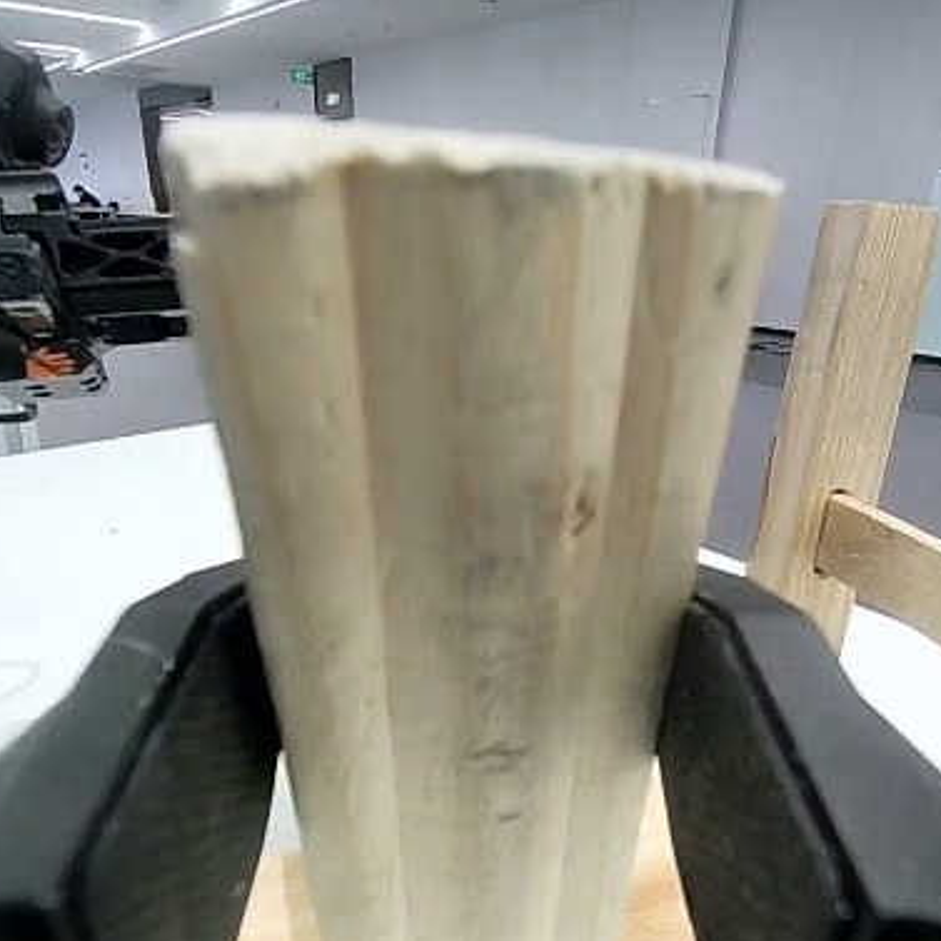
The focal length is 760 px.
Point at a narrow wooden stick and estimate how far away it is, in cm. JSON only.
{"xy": [874, 250], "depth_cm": 19.3}
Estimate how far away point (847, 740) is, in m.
0.06
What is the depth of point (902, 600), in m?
0.21
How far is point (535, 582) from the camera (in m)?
0.07
